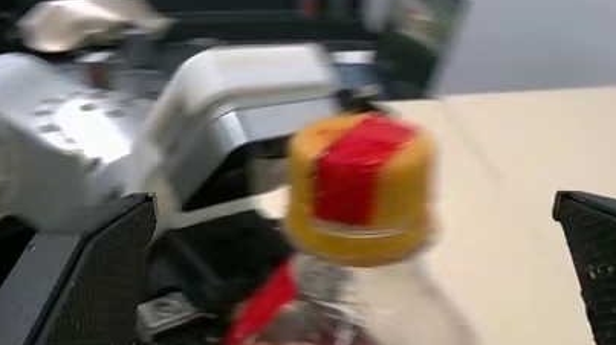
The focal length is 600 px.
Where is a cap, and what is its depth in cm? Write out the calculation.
Position in the image: (359, 165)
Edges: (291, 186), (428, 192)
Size in the image = sqrt((428 - 291)^2 + (192 - 186)^2) = 137 px
True size ≈ 2.5 cm
Distance from the camera = focal length * true size / size in the image = 600 * 2.5 / 137 = 10.9 cm
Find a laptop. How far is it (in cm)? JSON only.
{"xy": [428, 9], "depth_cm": 93.2}
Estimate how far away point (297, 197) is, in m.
0.11
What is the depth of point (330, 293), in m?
0.12
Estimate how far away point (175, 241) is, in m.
0.17
